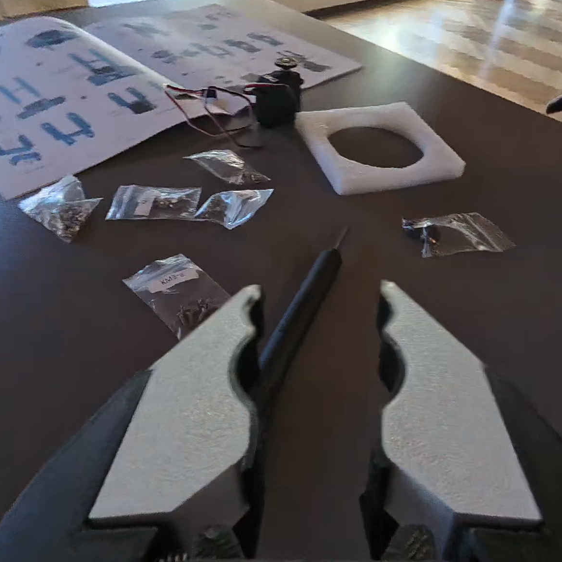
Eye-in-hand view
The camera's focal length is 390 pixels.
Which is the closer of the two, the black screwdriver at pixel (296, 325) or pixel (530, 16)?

black screwdriver at pixel (296, 325)

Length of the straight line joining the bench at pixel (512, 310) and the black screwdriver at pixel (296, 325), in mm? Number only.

141

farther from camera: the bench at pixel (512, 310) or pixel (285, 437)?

bench at pixel (512, 310)

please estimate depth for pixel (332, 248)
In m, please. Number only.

0.272

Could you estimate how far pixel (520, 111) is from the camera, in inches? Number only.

17.1

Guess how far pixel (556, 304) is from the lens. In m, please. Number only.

0.236

